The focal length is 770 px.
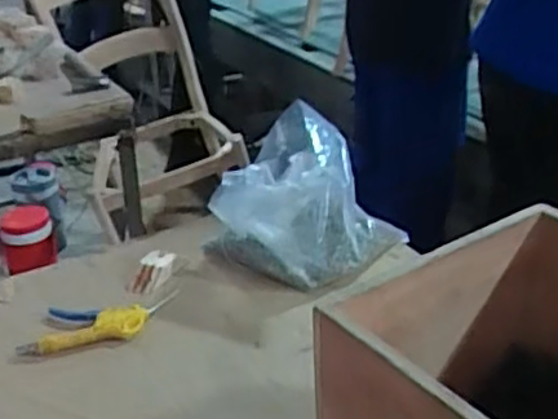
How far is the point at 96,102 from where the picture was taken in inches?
68.35

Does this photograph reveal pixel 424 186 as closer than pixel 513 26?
No

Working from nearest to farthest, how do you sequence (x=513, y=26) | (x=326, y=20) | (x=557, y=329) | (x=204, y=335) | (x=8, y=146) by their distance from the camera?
(x=557, y=329) → (x=204, y=335) → (x=513, y=26) → (x=8, y=146) → (x=326, y=20)

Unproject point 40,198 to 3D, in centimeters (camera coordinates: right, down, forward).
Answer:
(-79.3, -3.7, 258.9)

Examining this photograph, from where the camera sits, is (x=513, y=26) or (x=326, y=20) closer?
(x=513, y=26)

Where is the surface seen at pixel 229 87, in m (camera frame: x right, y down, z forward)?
(-0.182, -0.448, 2.836)

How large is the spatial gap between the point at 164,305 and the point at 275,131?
281mm

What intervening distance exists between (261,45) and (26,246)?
3.285ft

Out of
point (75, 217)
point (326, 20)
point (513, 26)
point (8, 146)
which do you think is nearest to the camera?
point (513, 26)

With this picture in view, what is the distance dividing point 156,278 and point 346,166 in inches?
11.69

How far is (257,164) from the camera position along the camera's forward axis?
1077mm

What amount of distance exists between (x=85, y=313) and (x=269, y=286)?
23.5cm

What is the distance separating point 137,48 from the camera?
2.22 metres

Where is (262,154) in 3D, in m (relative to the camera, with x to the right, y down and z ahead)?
(-0.023, -0.078, 1.091)

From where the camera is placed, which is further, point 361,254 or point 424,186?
point 424,186

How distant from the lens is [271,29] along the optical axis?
2605 millimetres

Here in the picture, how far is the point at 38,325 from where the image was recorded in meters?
0.97

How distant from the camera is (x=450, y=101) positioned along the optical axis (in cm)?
152.2

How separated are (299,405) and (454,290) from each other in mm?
240

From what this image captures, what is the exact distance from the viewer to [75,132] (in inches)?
66.91

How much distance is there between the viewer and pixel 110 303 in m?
1.02

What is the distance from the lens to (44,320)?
0.98m

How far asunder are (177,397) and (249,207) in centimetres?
27.6
